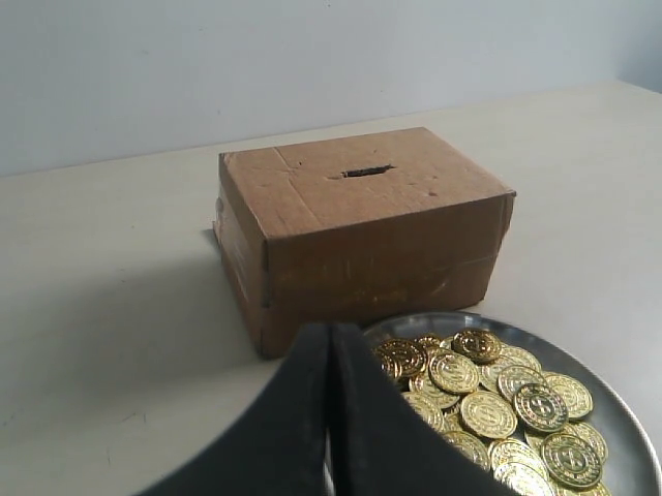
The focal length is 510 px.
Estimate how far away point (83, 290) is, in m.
0.424
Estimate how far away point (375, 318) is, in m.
0.386
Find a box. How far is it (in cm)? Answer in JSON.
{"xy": [364, 229], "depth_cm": 33.5}
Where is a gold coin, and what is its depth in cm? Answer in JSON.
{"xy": [488, 415], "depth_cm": 32.4}
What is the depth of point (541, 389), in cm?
34.3
